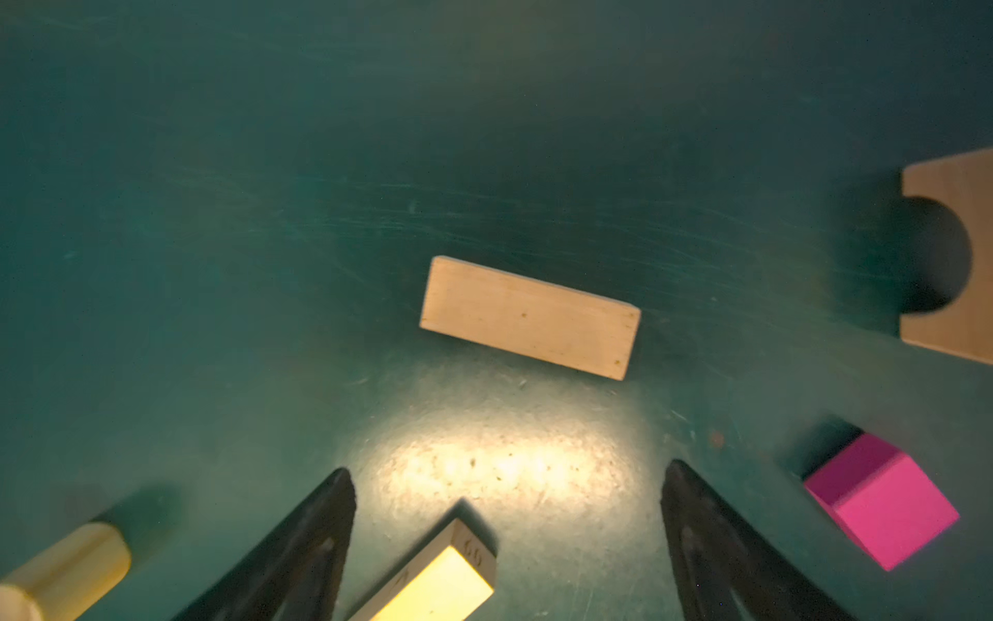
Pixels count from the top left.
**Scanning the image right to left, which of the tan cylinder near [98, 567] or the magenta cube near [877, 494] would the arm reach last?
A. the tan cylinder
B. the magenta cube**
A

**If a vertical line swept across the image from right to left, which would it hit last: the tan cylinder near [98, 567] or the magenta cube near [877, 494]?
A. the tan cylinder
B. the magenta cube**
A

